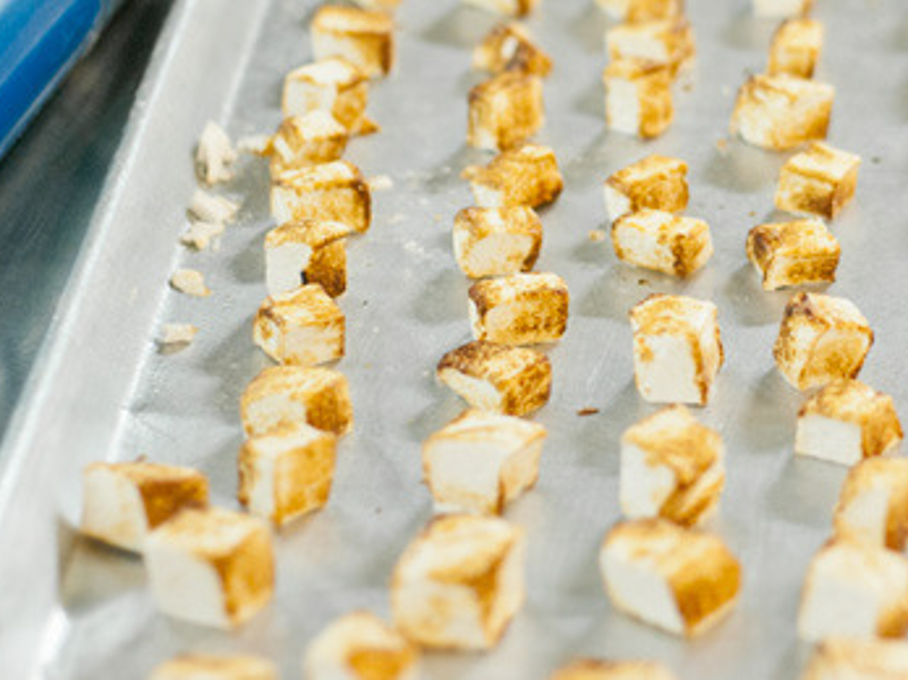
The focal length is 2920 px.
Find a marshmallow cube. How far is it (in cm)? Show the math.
Position in the image: (459, 584)
Opposite edges: (406, 639), (514, 527)
Size in the image = sqrt((514 - 406)^2 + (639 - 527)^2) = 156 px
Real size: about 3.3 cm
Depth = focal length * real size / size in the image = 2920 * 3.3 / 156 = 61.8 cm
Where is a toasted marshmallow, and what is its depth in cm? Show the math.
Position in the image: (668, 576)
Opposite edges: (600, 550), (736, 600)
Size in the image = sqrt((736 - 600)^2 + (600 - 550)^2) = 145 px
Real size: about 3.1 cm
Depth = focal length * real size / size in the image = 2920 * 3.1 / 145 = 62.4 cm
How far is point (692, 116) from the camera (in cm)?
80.3
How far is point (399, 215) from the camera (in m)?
0.76
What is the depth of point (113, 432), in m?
0.68
